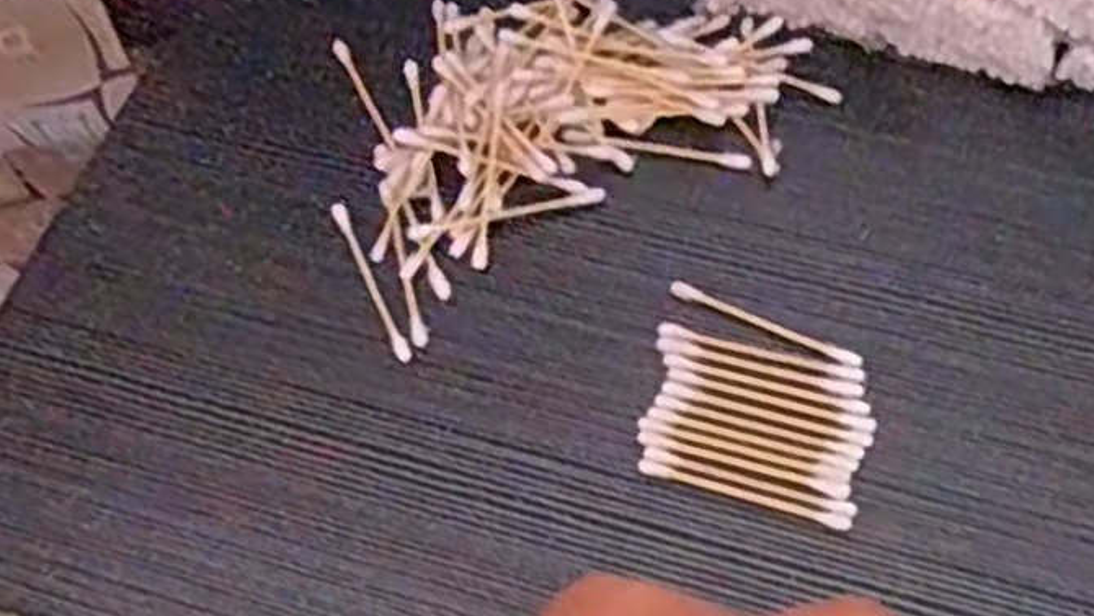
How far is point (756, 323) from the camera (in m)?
0.397
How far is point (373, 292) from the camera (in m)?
0.412
